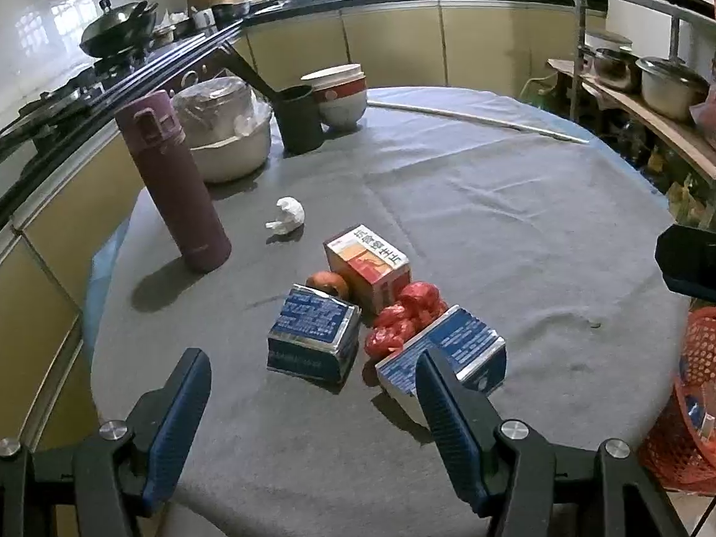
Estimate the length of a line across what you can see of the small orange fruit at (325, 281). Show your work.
Real size ~ 4.0 cm
Endpoints: (311, 275), (350, 291)
Size in pixels = sqrt((350 - 311)**2 + (291 - 275)**2) = 42 px
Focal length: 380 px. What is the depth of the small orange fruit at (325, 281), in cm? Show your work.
Distance from the camera = focal length * real size / size in pixels = 380 * 4.0 / 42 = 36.2 cm
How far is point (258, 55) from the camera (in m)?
1.534
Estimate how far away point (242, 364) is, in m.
0.351
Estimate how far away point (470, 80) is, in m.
1.473
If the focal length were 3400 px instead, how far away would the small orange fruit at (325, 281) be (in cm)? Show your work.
Distance from the camera = focal length * real size / size in pixels = 3400 * 4.0 / 42 = 323.8 cm
